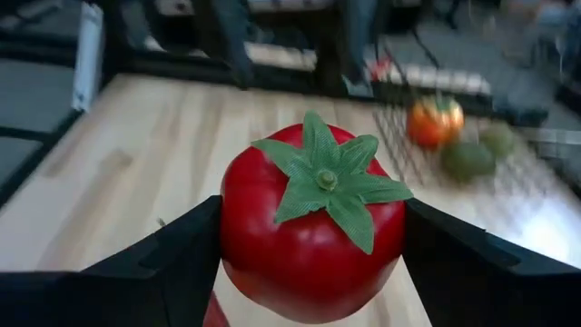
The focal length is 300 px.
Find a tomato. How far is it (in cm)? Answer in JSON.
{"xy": [300, 268], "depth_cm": 7.9}
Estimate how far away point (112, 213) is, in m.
0.31
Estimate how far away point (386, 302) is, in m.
0.28
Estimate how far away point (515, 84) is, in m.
2.84
